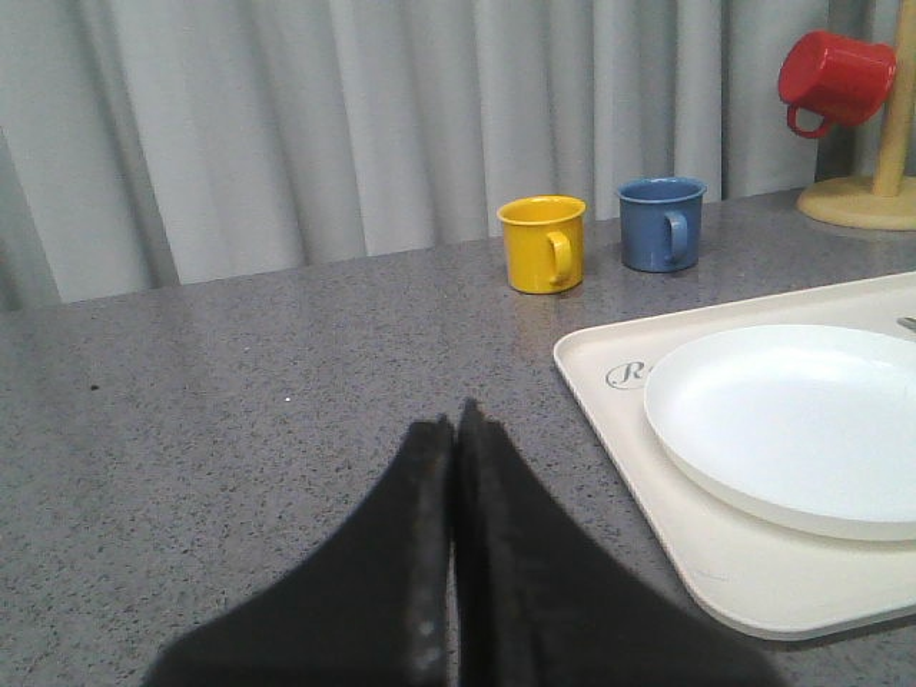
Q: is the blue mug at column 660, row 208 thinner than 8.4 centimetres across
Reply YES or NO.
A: YES.
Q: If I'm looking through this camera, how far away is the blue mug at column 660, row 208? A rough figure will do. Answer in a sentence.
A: The blue mug at column 660, row 208 sits 61 centimetres from the camera.
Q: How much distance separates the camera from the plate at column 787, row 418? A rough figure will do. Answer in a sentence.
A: In this image, the depth of the plate at column 787, row 418 is roughly 41 centimetres.
